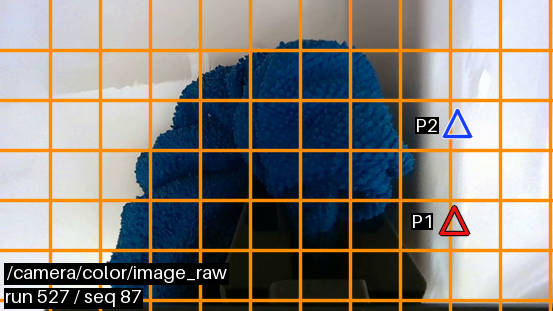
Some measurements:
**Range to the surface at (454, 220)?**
19.8 centimeters

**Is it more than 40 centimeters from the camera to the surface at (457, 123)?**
no

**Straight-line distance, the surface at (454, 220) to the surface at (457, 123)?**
7.0 centimeters

